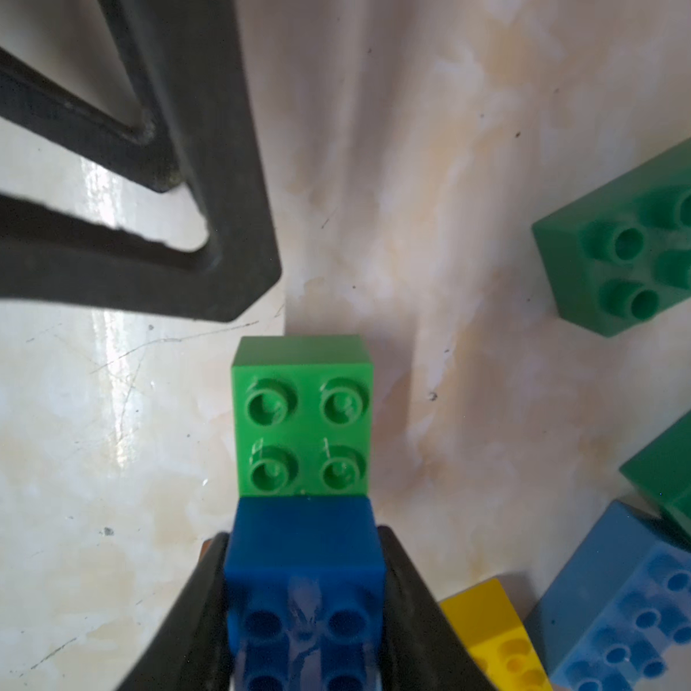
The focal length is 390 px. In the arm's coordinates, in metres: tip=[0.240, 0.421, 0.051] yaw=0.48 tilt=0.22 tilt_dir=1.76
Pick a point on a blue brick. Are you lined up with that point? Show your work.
Blue brick: at (304, 574)
Going straight down, the gripper lands at: (309, 557)
Gap right in the picture ≈ -0.001 m
Gap up in the picture ≈ 0.011 m, after correcting for the viewing angle (in raw pixels, the point is below the landing spot)
Picture right, in the arm's axes = (cos(yaw), sin(yaw)) = (cos(0.48), sin(0.48)) = (0.887, 0.462)
Picture up, in the arm's axes = (-sin(yaw), cos(yaw)) = (-0.462, 0.887)
Move = gap right * picture right + gap up * picture up = -0.001 * (0.887, 0.462) + 0.011 * (-0.462, 0.887) = (-0.006, 0.009) m
Target = tip + move = (0.240, 0.421) + (-0.006, 0.009) = (0.234, 0.430) m
Distance to move = sqrt((-0.006)^2 + 0.009^2) = 0.011 m
Lined up (within 0.02 m)? 0.011 < 0.02, so yes
